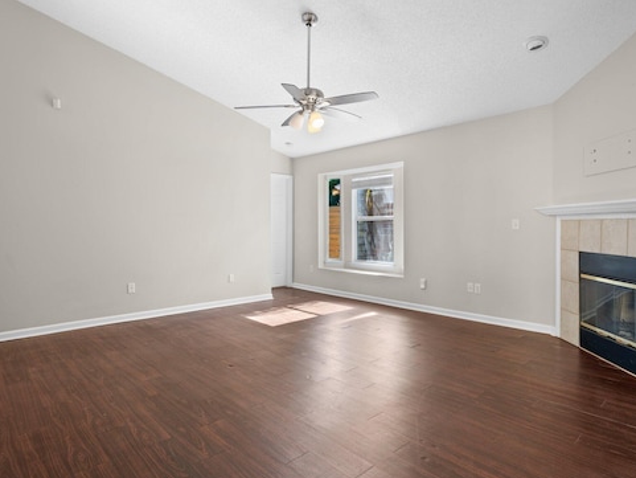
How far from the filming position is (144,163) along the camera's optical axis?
4.94 meters

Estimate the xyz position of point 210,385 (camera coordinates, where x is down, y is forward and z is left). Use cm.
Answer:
(108, 286, 79)

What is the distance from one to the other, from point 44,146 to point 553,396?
5267 millimetres

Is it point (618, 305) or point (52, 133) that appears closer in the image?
point (618, 305)

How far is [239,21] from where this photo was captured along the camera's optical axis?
3703 millimetres

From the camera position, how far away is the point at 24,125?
4087mm

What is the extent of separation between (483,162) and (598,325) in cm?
217

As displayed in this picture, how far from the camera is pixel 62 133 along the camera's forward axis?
4.33 meters

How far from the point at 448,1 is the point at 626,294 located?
2730 mm

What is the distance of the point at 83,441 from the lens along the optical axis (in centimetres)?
210

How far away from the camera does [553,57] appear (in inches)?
134

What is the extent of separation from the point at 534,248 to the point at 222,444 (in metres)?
3.84

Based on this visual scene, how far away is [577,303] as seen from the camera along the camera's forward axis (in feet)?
12.6

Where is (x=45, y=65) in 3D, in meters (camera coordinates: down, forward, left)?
(-1.89, 4.22, 2.97)

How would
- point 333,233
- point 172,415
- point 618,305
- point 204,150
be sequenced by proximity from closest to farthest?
point 172,415 < point 618,305 < point 204,150 < point 333,233

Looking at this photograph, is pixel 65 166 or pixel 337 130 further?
pixel 337 130

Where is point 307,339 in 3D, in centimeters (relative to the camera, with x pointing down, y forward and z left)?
(104, 404, 11)

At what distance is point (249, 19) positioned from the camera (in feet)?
11.9

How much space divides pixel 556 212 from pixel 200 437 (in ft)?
12.4

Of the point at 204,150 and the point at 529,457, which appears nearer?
the point at 529,457

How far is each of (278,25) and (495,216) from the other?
3202 millimetres

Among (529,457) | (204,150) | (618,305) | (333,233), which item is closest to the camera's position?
(529,457)

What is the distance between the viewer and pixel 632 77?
10.1ft
